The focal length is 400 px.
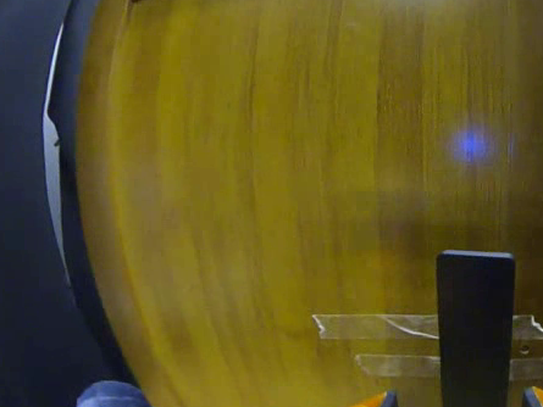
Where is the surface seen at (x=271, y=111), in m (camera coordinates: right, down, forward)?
(-0.003, -0.046, 0.174)

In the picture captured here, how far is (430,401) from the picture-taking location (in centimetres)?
17.2

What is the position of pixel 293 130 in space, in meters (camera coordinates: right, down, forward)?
(0.008, -0.036, 0.173)

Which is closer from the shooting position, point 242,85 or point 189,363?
point 242,85

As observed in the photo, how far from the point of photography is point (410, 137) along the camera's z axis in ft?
0.50

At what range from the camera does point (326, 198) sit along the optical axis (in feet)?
0.57

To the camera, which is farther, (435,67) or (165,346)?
(165,346)

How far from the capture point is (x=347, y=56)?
15.7 cm

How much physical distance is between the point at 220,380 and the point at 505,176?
0.703 feet

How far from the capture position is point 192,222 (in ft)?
0.66

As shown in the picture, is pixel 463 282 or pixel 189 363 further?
pixel 189 363

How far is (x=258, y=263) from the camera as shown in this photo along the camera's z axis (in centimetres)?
19.5

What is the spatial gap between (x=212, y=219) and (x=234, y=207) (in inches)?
0.59

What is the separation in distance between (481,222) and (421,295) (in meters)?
0.05

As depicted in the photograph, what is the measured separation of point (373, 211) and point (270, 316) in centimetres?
8.6

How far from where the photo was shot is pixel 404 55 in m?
0.15

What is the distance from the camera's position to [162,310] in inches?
8.87

